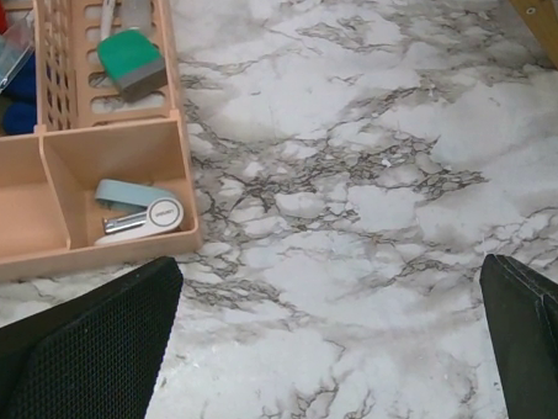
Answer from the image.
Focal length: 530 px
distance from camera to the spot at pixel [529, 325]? The camera is 4.2 inches from the spot at pixel [529, 325].
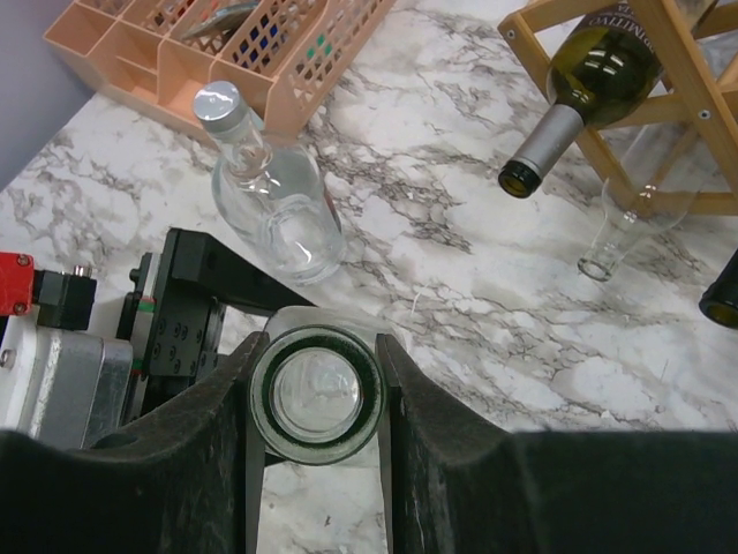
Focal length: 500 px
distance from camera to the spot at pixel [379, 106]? The camera is 23.2 inches from the spot at pixel [379, 106].
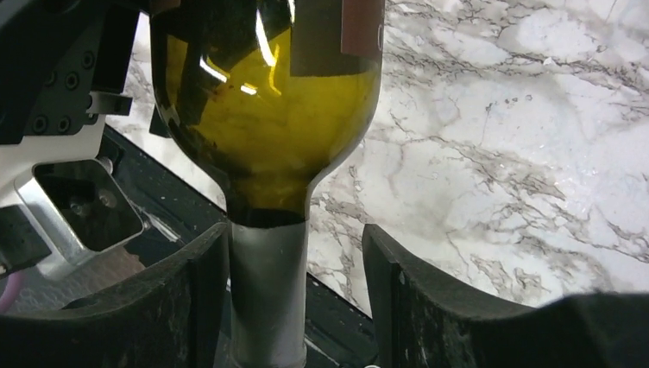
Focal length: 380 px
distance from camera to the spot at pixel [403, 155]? The camera is 15.5 inches from the spot at pixel [403, 155].
